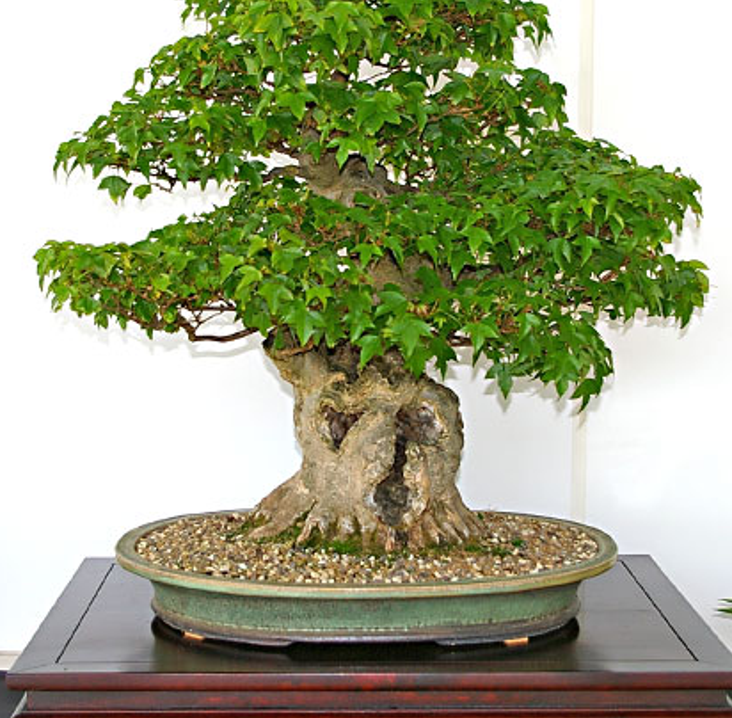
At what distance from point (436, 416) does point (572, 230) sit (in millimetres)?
507

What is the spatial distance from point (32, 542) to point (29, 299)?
629 millimetres

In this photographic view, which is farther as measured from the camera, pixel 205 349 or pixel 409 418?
pixel 205 349

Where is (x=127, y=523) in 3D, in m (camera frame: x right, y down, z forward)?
(-0.62, 0.42, 3.30)

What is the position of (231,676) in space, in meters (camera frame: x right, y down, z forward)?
(-0.21, 0.50, 2.02)

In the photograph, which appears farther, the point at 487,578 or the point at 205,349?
the point at 205,349

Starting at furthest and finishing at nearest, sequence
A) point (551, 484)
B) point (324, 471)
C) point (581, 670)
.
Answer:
point (551, 484), point (324, 471), point (581, 670)

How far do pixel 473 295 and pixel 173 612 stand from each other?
0.77m

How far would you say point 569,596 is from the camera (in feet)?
7.41

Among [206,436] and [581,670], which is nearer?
[581,670]

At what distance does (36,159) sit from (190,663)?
1606mm

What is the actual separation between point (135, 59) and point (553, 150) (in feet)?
4.46

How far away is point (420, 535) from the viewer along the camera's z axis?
2365mm

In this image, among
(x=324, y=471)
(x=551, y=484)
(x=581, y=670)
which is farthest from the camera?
(x=551, y=484)

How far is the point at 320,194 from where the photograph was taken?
2.39 metres

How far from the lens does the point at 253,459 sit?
3.30 metres

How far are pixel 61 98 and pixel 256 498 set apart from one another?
1.13 m

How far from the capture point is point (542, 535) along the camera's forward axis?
99.0 inches

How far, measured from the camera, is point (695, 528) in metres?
3.30

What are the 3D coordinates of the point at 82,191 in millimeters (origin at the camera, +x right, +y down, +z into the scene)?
(-718, -426, 3237)

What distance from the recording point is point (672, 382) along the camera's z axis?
3.27 m

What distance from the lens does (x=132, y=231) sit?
325 centimetres

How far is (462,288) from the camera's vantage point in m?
2.17
